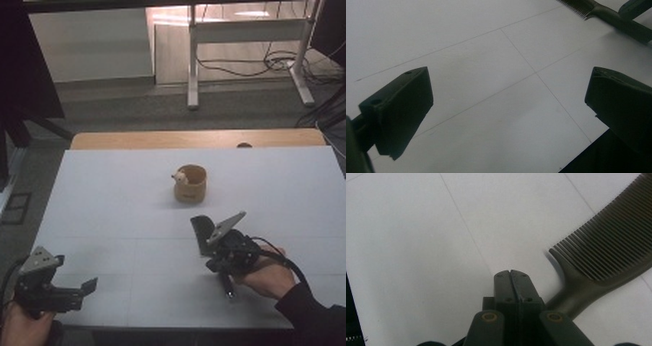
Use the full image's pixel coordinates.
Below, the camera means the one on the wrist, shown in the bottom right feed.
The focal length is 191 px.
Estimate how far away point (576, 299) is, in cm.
11.9
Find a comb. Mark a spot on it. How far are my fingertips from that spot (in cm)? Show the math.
Where the fingertips would meet: pixel (507, 288), depth ≈ 11.2 cm
Comb: pixel (614, 241), depth ≈ 13.1 cm
Ahead = object depth − fingertip depth = 13.1 − 11.2 = 1.9 cm
Right of the fingertips ≈ 7.6 cm
Down from the fingertips ≈ -3.1 cm
Straight-line distance = √(ahead² + right² + down²) = √(1.9² + 7.6² + (-3.1)²) = 8.4 cm
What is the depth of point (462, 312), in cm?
14.0
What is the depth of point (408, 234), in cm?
16.1
